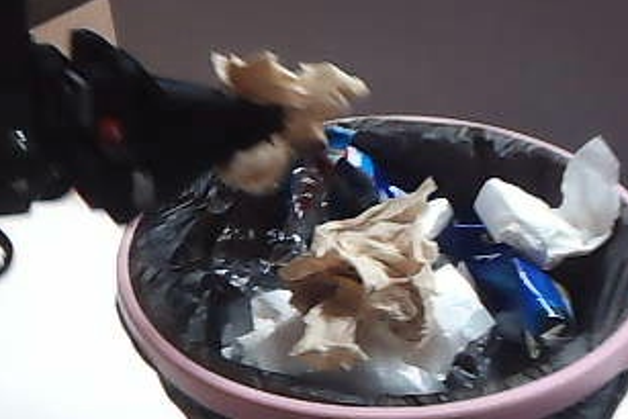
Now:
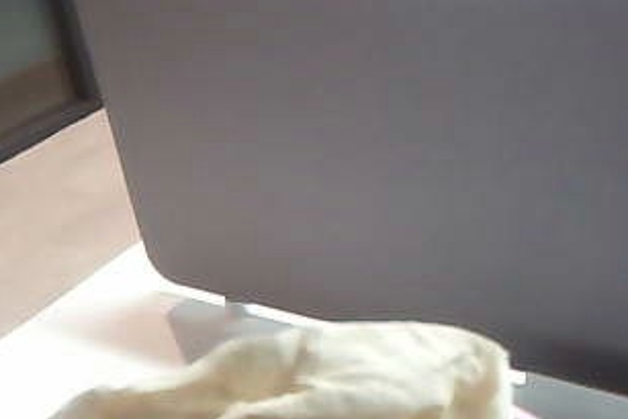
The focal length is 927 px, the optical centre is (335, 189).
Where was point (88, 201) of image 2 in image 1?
hidden
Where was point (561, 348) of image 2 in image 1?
hidden
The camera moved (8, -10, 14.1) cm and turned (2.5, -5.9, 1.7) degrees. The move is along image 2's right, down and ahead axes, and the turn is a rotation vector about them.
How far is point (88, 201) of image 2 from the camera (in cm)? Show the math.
Match in image 1: hidden, so can't triangulate
Estimated depth ≈ 296.6 cm
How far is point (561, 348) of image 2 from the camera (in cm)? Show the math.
Match in image 1: hidden, so can't triangulate
Estimated depth ≈ 71.0 cm
